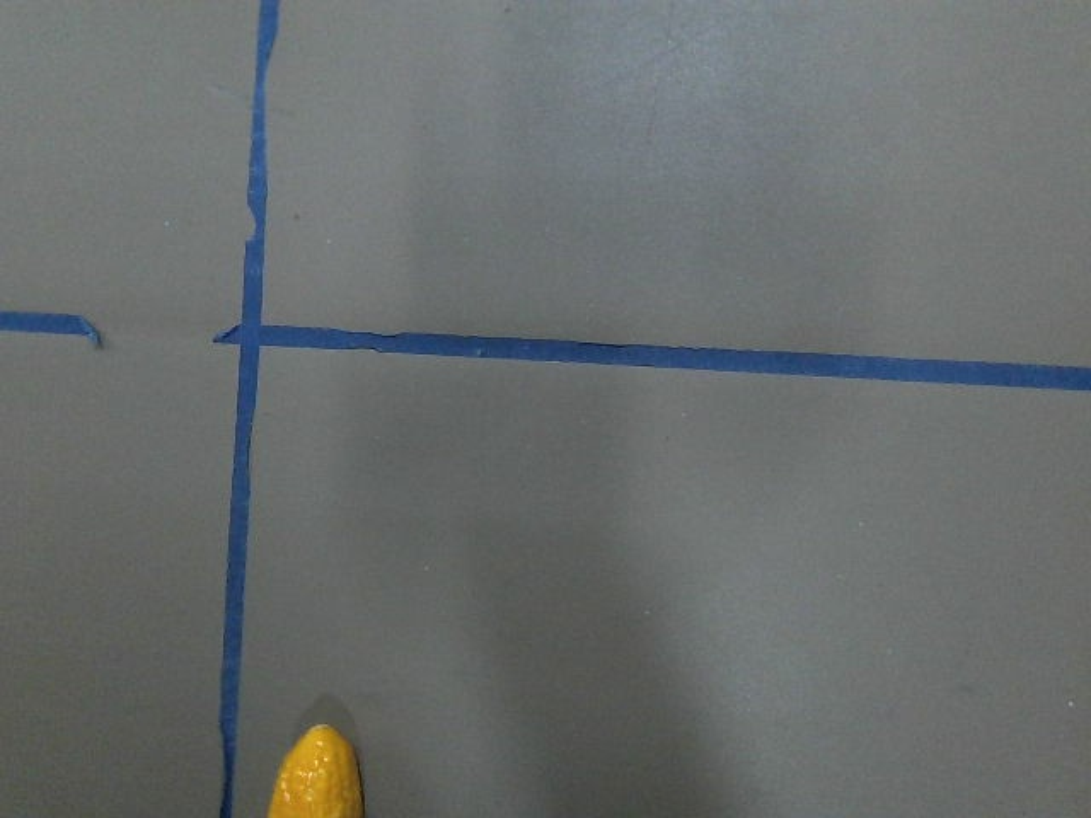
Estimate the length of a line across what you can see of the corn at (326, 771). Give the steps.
Real span: about 3.5 cm
Opposite edges: (280, 771), (358, 771)
Span in pixels = 358 - 280 = 78 px
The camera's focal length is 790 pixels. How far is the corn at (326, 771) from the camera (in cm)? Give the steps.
Distance = focal length * real span / span in pixels = 790 * 3.5 / 78 = 35.4 cm
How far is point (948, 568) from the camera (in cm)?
34.7
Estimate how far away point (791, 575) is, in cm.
35.5
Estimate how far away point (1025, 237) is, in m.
0.339
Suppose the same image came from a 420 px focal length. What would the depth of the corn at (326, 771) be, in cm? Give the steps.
Distance = focal length * real span / span in pixels = 420 * 3.5 / 78 = 18.8 cm
